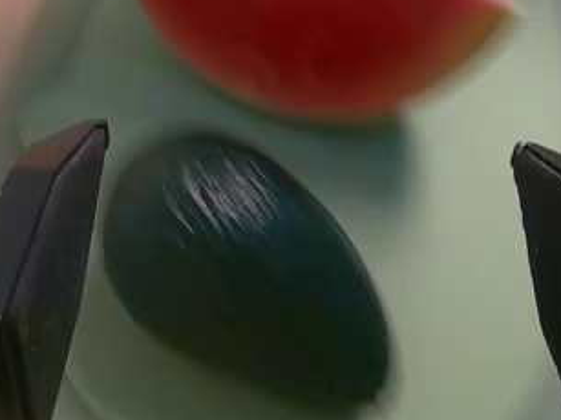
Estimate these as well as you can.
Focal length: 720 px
(1) Is the gripper opening of 9 centimetres too narrow to fit around the avocado? True or false?
Solution: False.
(2) From the camera's view, to reach the avocado, which way must the red watermelon wedge travel horizontally?
Solution: left
(3) Which vertical direction in the frame gets the red watermelon wedge over to the avocado?
Solution: down
